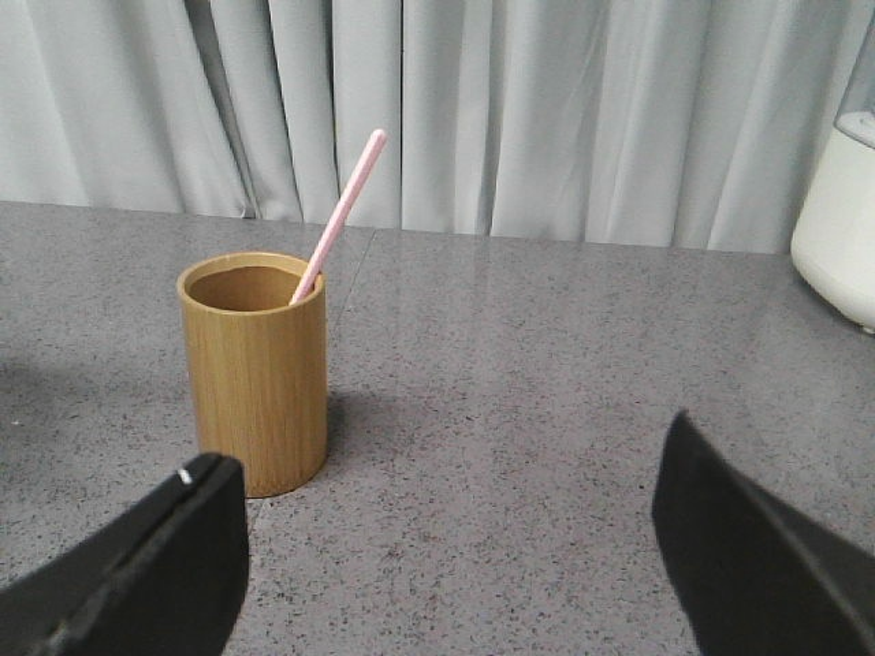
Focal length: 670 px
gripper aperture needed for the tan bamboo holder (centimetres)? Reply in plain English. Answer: The width across the tan bamboo holder works out to 7.8 cm.
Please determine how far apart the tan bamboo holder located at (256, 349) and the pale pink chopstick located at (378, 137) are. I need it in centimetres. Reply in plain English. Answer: The actual distance between the tan bamboo holder located at (256, 349) and the pale pink chopstick located at (378, 137) is close to 13.5 cm.
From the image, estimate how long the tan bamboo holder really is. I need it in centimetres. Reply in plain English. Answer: Lengthwise, the tan bamboo holder comes in at around 15.0 cm.
